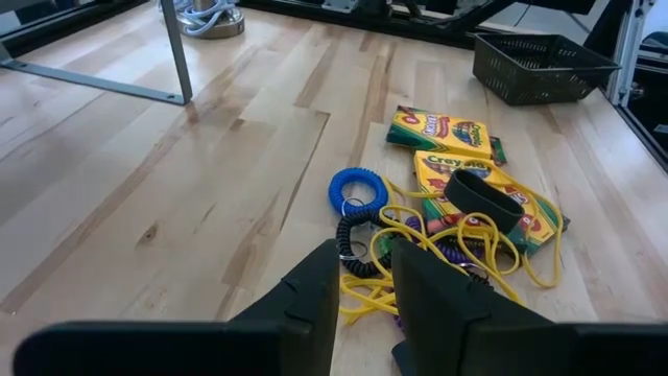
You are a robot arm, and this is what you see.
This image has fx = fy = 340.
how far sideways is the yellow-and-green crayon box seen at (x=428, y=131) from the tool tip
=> right: 0.078 m
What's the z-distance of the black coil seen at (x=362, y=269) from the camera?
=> approx. 0.219 m
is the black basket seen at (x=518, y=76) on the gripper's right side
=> yep
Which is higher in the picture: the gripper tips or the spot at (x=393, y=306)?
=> the gripper tips
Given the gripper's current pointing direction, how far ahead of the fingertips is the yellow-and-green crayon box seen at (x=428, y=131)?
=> approx. 0.234 m
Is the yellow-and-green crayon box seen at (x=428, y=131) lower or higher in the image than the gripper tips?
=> higher
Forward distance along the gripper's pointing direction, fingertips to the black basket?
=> approx. 0.328 m
